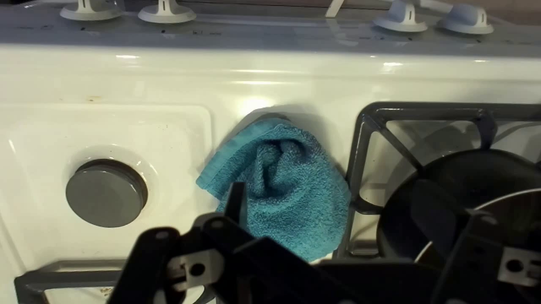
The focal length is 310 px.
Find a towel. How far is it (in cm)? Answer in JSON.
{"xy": [300, 211], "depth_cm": 28.8}
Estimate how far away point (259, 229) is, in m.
0.28
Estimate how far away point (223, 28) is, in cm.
31.8
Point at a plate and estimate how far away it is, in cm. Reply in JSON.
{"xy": [177, 143], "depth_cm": 33.7}
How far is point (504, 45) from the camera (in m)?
0.31
